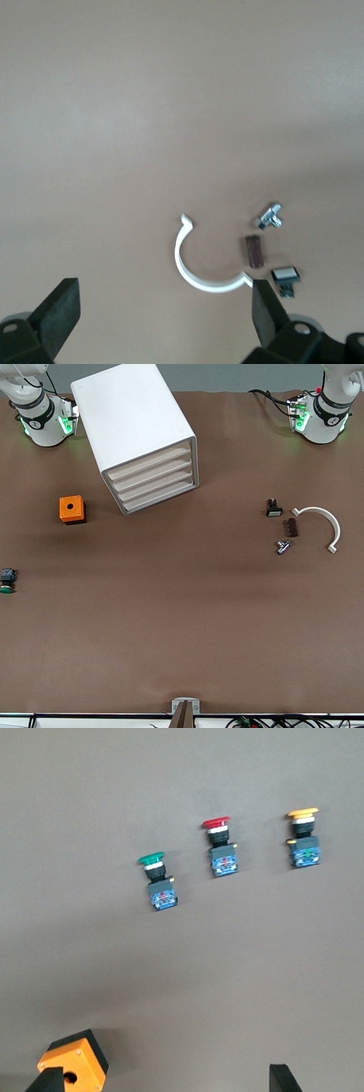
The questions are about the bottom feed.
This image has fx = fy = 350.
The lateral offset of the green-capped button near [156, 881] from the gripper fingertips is 3.3 cm left.
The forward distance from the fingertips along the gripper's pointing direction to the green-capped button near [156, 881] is 34.1 cm.
